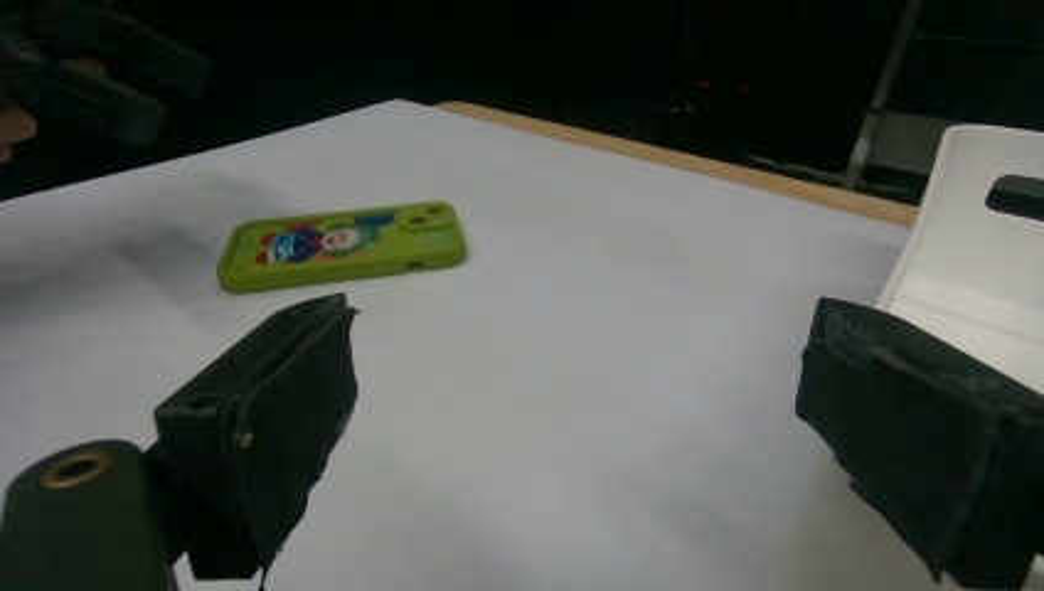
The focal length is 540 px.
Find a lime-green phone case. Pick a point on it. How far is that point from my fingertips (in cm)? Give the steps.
Where the fingertips would meet: at (563, 325), depth ~ 11.2 cm
Lime-green phone case: at (385, 240), depth ~ 34.9 cm
Ahead = object depth - fingertip depth = 34.9 - 11.2 = 23.7 cm
Right of the fingertips ~ -9.7 cm
Down from the fingertips ~ -4.2 cm
Distance = sqrt(ahead**2 + right**2 + down**2) = sqrt(23.7**2 + (-9.7)**2 + (-4.2)**2) = 26.0 cm
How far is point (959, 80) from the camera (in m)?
1.365
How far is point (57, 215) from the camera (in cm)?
41.2
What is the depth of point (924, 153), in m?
1.434
